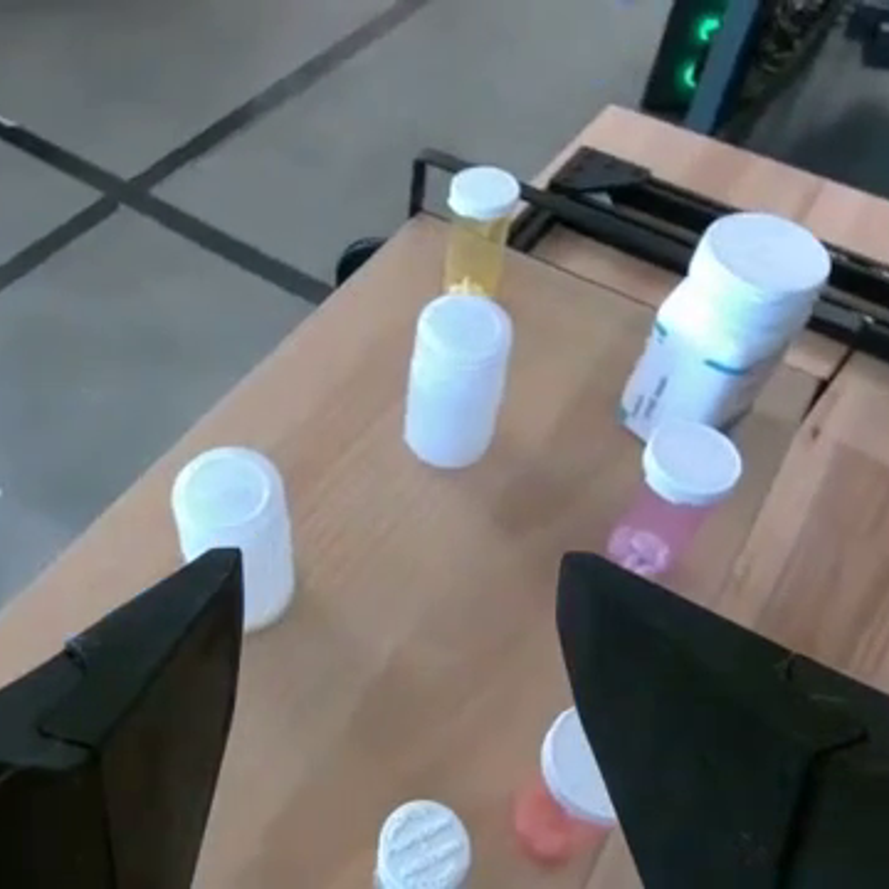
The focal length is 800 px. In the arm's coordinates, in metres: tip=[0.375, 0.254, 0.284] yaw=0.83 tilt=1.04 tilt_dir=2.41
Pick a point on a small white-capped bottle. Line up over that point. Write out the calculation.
Small white-capped bottle: at (423, 840)
Going straight down, the gripper lands at: (391, 852)
Gap right in the picture: about 0.004 m
Gap up in the picture: about -0.014 m
Picture right, in the arm's axes = (cos(yaw), sin(yaw)) = (cos(0.83), sin(0.83)) = (0.675, 0.738)
Picture up, in the arm's axes = (-sin(yaw), cos(yaw)) = (-0.738, 0.675)
Move = gap right * picture right + gap up * picture up = 0.004 * (0.675, 0.738) + (-0.014) * (-0.738, 0.675) = (0.013, -0.006) m
New position = tip + move = (0.375, 0.254) + (0.013, -0.006) = (0.388, 0.248) m
Length of the move = sqrt(0.013^2 + (-0.006)^2) = 0.014 m
Lined up already (within 0.02 m)? 0.014 < 0.02, so yes
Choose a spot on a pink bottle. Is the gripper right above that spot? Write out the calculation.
Pink bottle: at (692, 465)
Going straight down, the gripper lands at: (391, 852)
Gap right in the picture: about 0.088 m
Gap up in the picture: about 0.087 m
Picture right, in the arm's axes = (cos(yaw), sin(yaw)) = (cos(0.83), sin(0.83)) = (0.675, 0.738)
Picture up, in the arm's axes = (-sin(yaw), cos(yaw)) = (-0.738, 0.675)
Move = gap right * picture right + gap up * picture up = 0.088 * (0.675, 0.738) + 0.087 * (-0.738, 0.675) = (-0.005, 0.124) m
New position = tip + move = (0.375, 0.254) + (-0.005, 0.124) = (0.370, 0.378) m
Length of the move = sqrt((-0.005)^2 + 0.124^2) = 0.124 m
Lined up (within 0.02 m)? 0.124 >= 0.02, so no
